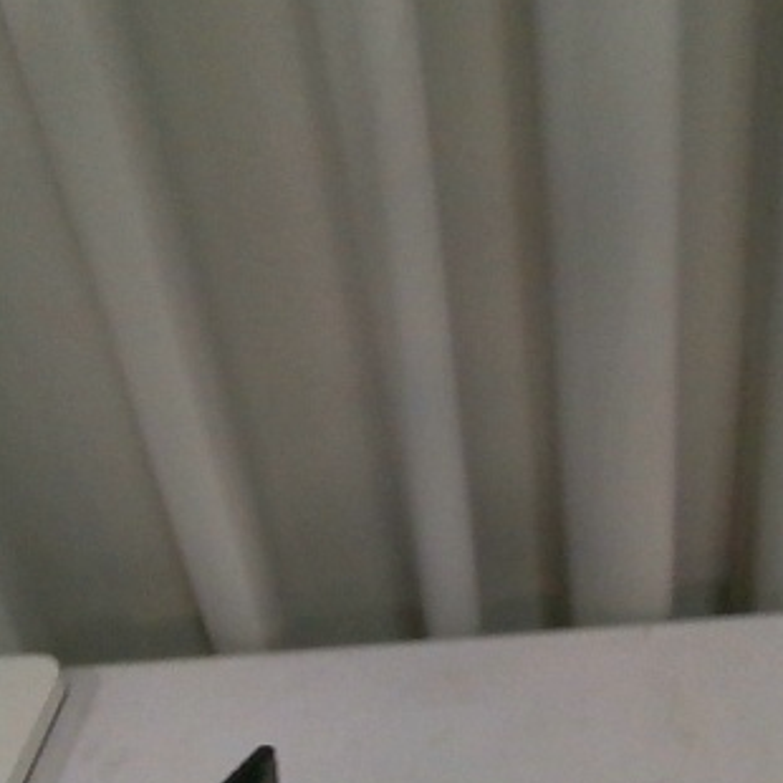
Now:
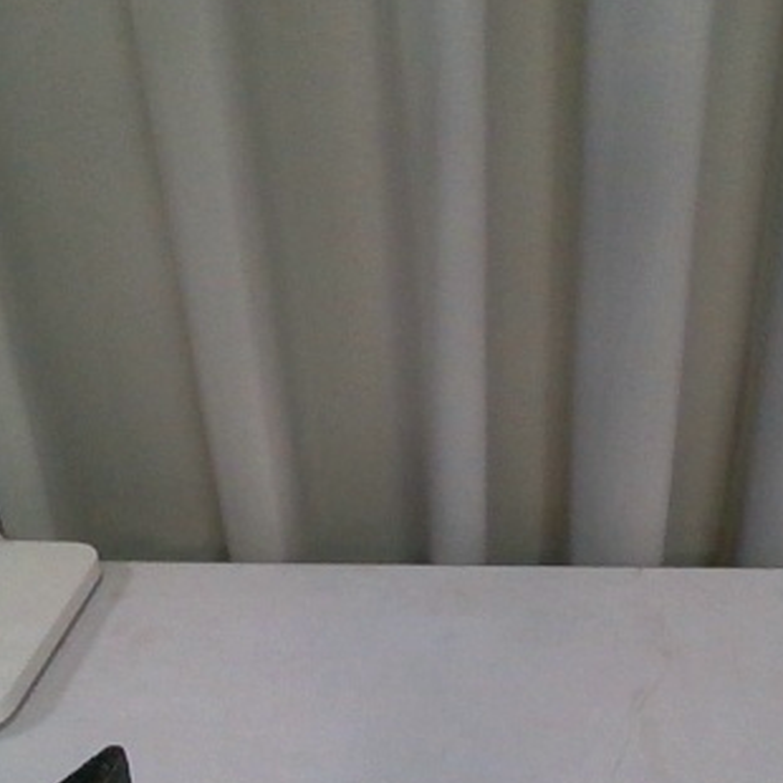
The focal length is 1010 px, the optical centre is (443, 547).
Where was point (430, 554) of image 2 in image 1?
[421, 615]
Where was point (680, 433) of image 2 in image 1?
[680, 471]
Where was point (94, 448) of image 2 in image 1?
[48, 538]
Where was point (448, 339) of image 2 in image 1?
[415, 399]
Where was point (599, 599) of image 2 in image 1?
[607, 668]
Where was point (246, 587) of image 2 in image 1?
[224, 684]
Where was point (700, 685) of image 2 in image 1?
[726, 772]
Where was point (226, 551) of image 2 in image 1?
[203, 629]
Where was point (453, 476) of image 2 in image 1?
[436, 539]
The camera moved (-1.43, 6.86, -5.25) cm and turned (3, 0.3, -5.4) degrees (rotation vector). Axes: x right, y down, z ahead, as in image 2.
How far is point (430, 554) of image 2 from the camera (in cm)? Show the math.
In image 1: (421, 615)
Lens distortion: small
With the camera's turn undone = (421, 615) rotated by (-3, -0.3, 5.4) degrees = (407, 666)
Shift in y = 666 - 554 = 112 px
Pixels from centre = 666 - 547 = 119 px
Depth = (focal length * move down - pixels from centre * move ahead) / shift = (1010 * 6.86 - 119 * (-5.25)) / 112 = (6928.6 - (-624.75)) / 112 = 7553.35 / 112 = 67.4 cm
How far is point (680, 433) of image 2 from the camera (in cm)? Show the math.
In image 1: (680, 471)
Lens distortion: small
With the camera's turn undone = (680, 471) rotated by (-3, -0.3, 5.4) degrees = (678, 546)
Shift in y = 546 - 433 = 113 px
Pixels from centre = 546 - 547 = -1 px
Depth = (focal length * move down - pixels from centre * move ahead) / shift = (1010 * 6.86 - (-1) * (-5.25)) / 113 = (6928.6 - 5.25) / 113 = 6923.35 / 113 = 61.3 cm
